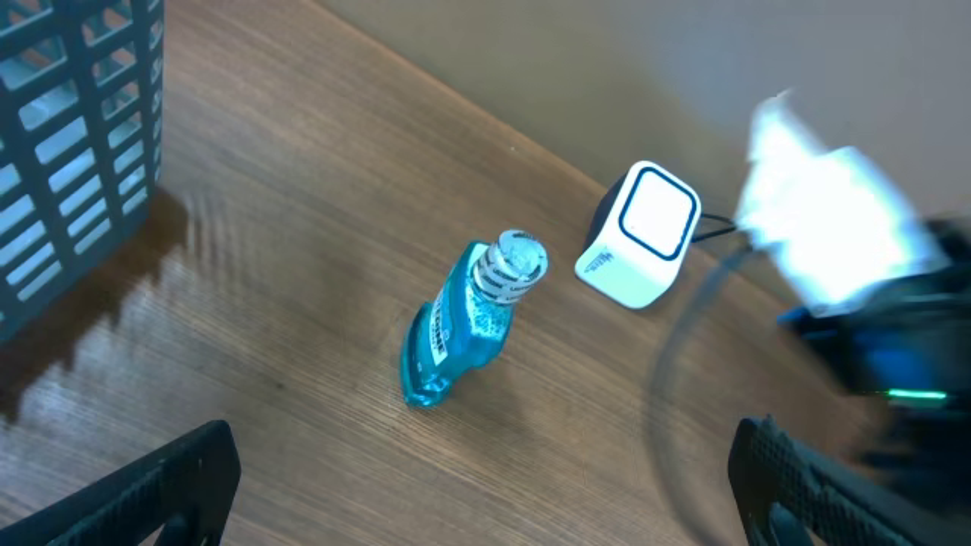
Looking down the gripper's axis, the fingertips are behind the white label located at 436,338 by 19.6 cm.
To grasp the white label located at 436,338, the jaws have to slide left.
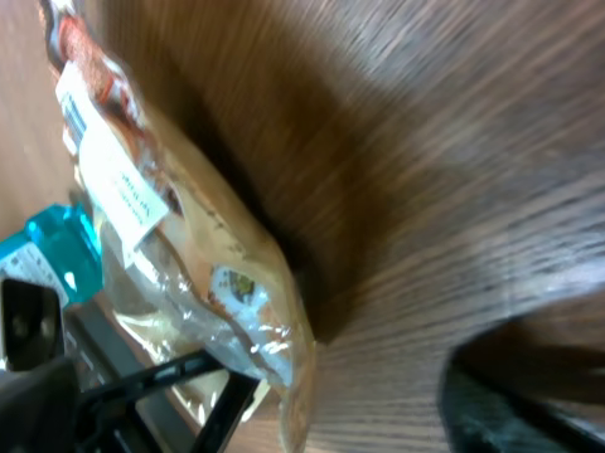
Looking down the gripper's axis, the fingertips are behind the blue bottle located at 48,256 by 20.3 cm.
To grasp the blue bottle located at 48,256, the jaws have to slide left.
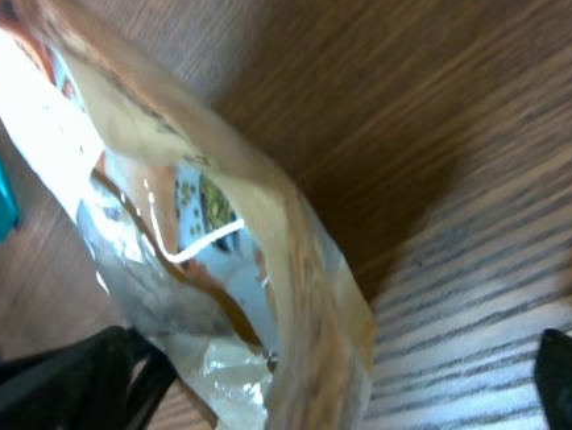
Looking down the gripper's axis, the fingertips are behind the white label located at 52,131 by 2.0 cm.
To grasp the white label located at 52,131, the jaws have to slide left.
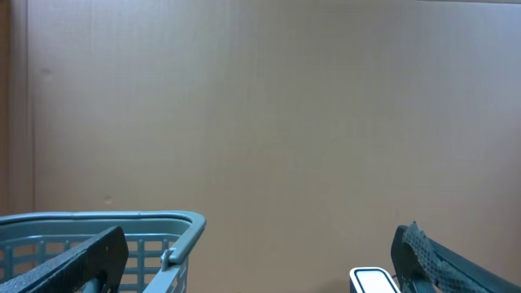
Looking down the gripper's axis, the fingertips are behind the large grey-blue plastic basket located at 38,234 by 20.6 cm.
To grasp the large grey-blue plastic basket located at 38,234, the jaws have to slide left.
